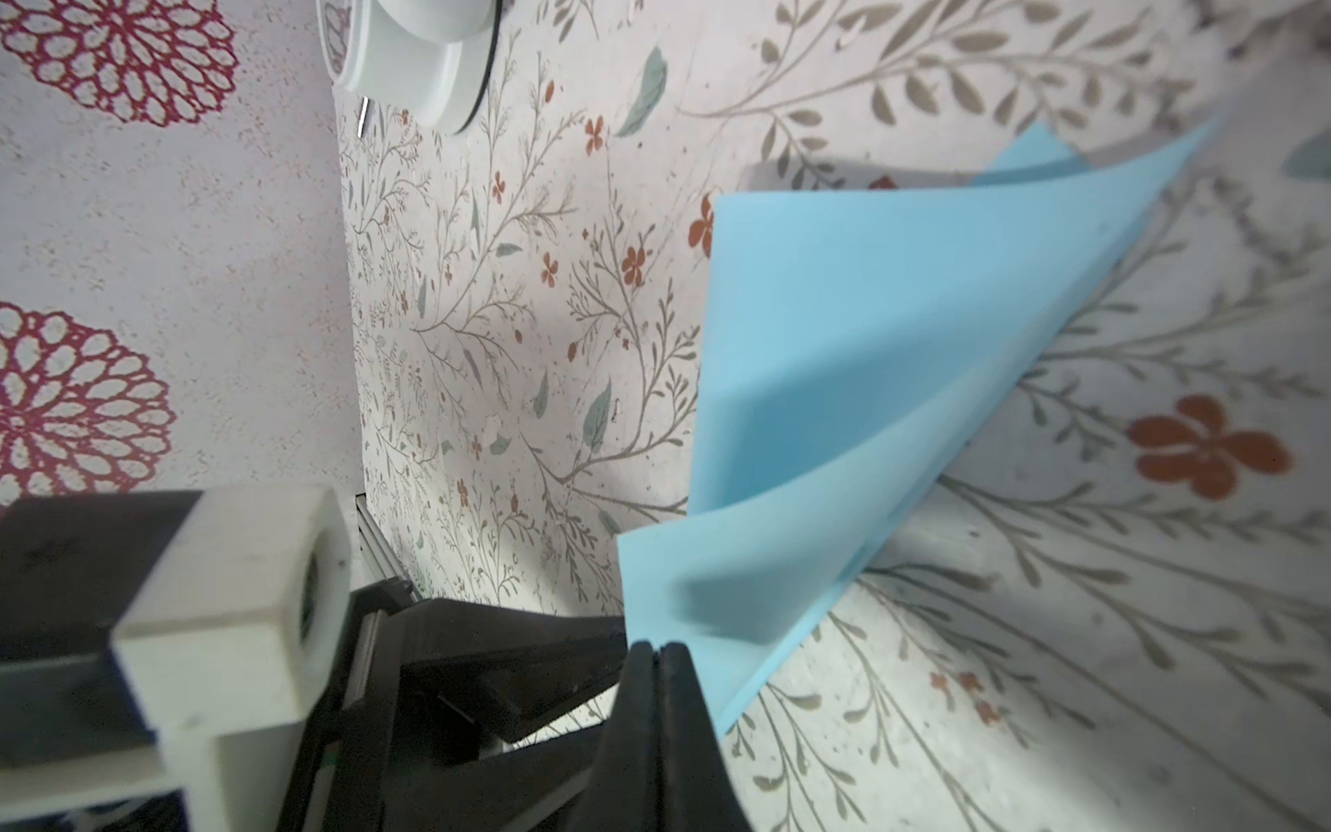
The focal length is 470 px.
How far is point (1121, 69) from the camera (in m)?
0.070
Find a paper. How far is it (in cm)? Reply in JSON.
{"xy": [889, 304], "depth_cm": 9.4}
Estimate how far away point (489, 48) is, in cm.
21.4
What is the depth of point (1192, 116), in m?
0.065
